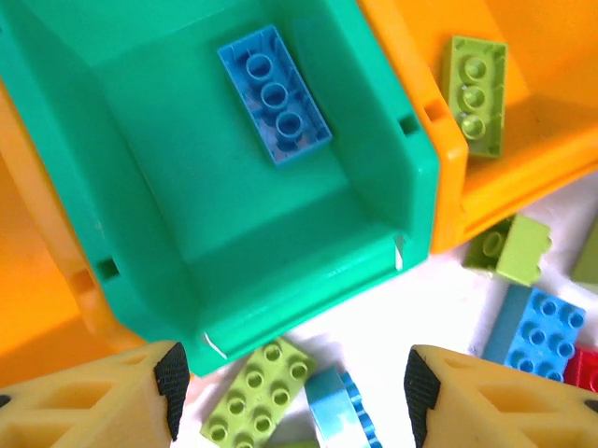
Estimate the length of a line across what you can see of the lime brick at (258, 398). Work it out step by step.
Real size ≈ 3.2 cm
Edge pixels: (233, 381), (283, 415)
Size in the image = sqrt((283 - 233)^2 + (415 - 381)^2) = 60 px
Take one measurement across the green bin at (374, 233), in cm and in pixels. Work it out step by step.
Real size ≈ 12.0 cm
Edge pixels: (63, 207), (382, 51)
Size in the image = sqrt((382 - 63)^2 + (207 - 51)^2) = 355 px
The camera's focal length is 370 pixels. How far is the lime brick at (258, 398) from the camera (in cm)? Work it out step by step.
Distance = focal length * real size / size in the image = 370 * 3.2 / 60 = 19.7 cm
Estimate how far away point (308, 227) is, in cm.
19.9
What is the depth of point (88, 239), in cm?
11.8
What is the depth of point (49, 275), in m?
0.192
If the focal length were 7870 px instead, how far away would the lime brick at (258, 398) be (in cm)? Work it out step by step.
Distance = focal length * real size / size in the image = 7870 * 3.2 / 60 = 419.7 cm
